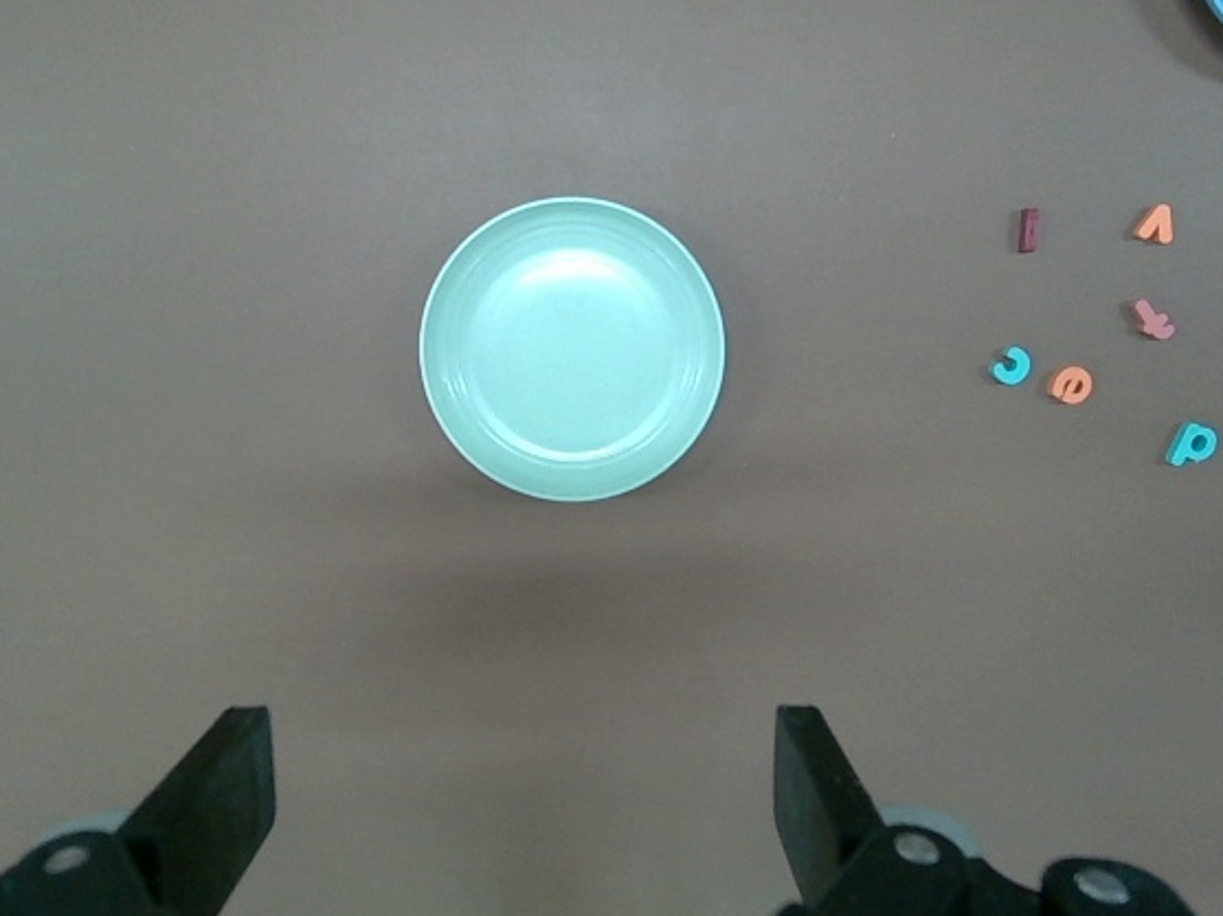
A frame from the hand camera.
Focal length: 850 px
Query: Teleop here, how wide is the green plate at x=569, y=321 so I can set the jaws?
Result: About 19.6cm.
